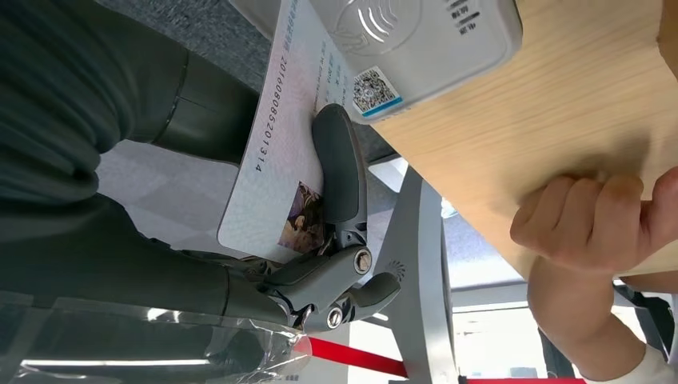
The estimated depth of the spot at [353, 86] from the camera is 0.163 m.
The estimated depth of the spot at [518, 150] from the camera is 0.249 m.
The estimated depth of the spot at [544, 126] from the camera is 0.227 m.
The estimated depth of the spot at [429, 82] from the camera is 0.161 m.
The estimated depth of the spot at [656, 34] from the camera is 0.165 m.
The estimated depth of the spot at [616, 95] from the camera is 0.199 m.
